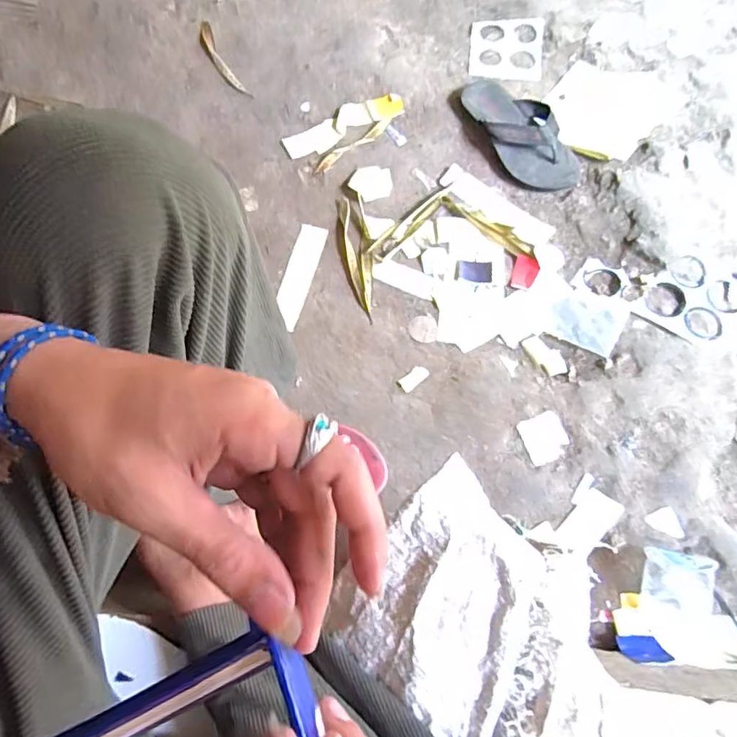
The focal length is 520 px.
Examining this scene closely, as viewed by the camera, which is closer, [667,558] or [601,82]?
[667,558]

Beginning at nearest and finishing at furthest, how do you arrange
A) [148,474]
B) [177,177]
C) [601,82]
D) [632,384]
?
[148,474] < [177,177] < [632,384] < [601,82]

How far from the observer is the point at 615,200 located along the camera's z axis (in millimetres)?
859

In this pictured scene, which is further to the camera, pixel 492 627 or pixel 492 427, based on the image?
pixel 492 427

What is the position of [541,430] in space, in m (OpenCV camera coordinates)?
(0.237, 0.084, 0.729)

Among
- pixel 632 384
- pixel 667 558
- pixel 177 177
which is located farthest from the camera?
pixel 632 384

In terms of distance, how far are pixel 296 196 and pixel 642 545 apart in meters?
0.72

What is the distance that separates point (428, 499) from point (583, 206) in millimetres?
613

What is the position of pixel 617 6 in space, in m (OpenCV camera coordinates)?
(0.476, -0.694, 1.003)

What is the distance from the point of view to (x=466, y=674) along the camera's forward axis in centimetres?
44.5

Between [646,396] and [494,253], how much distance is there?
1.024 ft

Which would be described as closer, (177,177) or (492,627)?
(177,177)

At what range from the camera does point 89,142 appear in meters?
0.24

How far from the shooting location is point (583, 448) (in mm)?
716

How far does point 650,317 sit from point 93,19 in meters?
1.09

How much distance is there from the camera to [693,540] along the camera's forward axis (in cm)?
66.2

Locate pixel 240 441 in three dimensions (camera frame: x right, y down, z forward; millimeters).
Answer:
(-46, 26, 187)

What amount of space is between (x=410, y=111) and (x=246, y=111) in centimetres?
30.3

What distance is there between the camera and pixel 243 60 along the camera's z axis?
98.6 centimetres

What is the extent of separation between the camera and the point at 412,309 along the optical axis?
81.9 cm

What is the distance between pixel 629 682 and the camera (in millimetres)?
535

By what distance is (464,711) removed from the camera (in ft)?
1.45

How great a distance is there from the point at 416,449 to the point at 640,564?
1.000ft
